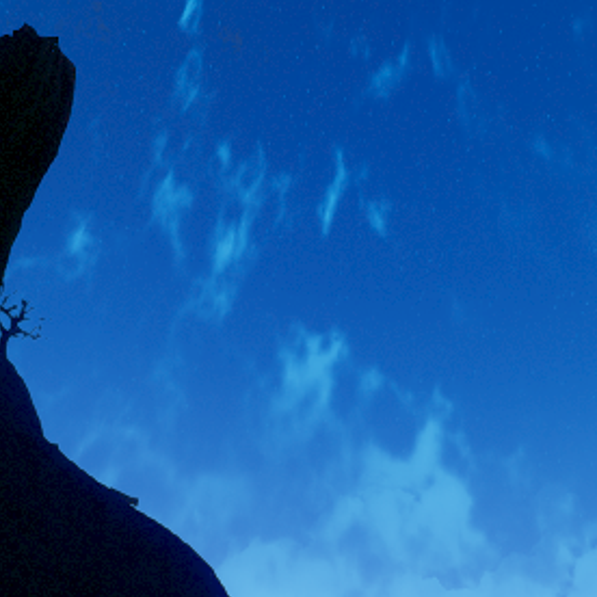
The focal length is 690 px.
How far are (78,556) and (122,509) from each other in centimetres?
330

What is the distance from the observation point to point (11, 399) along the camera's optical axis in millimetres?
26880

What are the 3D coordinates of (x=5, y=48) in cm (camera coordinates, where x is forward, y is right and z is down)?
(188, -77, -63)

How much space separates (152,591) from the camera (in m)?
18.2

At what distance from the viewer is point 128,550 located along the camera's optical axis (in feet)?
62.6

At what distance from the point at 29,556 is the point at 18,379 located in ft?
49.3

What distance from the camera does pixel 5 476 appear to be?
1579 cm

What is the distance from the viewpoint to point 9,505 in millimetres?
15389

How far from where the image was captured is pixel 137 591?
1794 centimetres

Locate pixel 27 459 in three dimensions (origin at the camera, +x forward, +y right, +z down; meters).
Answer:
(17.19, -6.98, 4.29)

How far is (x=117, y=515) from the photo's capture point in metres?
20.1

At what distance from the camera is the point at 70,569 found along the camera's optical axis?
16741mm

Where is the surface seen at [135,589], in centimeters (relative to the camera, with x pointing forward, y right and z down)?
(1796, -447, 809)

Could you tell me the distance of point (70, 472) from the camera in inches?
754
